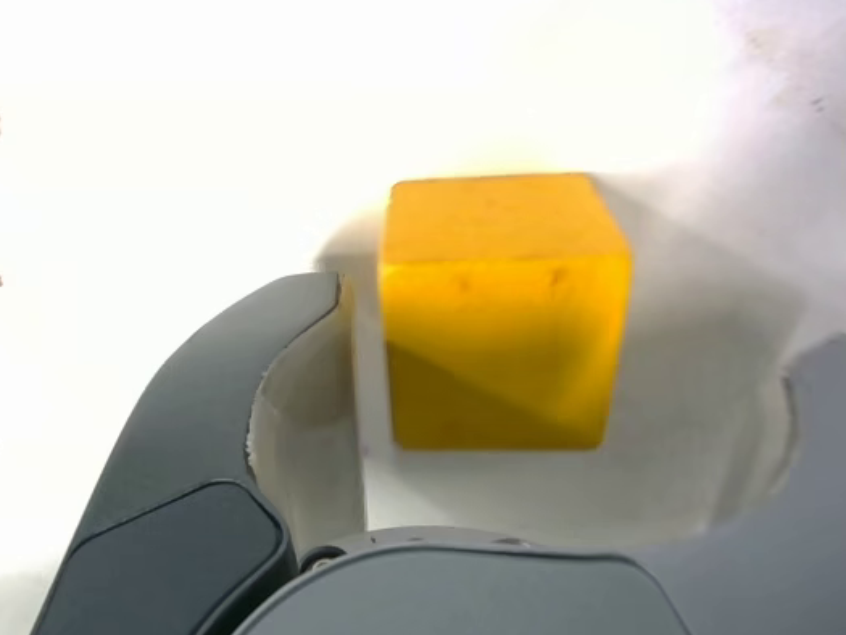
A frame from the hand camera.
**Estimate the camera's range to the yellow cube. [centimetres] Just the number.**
9.9

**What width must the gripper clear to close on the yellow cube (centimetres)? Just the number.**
3.9

